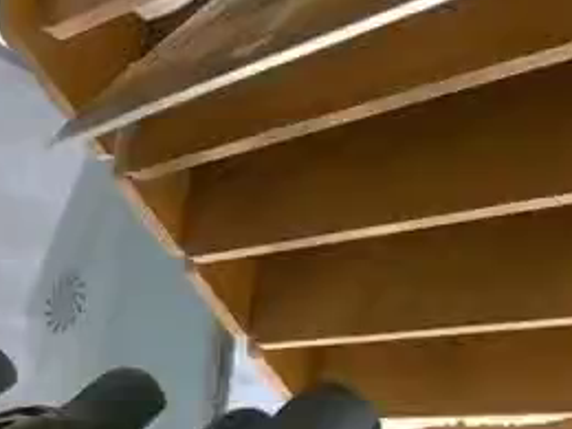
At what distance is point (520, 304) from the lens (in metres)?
0.173

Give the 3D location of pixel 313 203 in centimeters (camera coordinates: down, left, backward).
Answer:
(-0.2, -0.4, -17.4)

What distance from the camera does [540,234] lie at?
0.586 feet

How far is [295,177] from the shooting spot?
0.178 meters

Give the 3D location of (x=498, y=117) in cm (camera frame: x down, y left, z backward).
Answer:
(-1.6, -3.3, -16.2)

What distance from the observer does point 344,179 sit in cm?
17.3

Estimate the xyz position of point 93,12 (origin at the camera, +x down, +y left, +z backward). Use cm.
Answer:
(-3.2, 3.1, -14.9)

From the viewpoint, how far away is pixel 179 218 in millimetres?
185

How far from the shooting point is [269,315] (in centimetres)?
19.9

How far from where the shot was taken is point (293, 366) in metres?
0.208

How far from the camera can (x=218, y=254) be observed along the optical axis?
18.0 centimetres

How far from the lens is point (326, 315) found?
0.193m

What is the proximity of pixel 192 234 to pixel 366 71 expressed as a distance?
0.054m
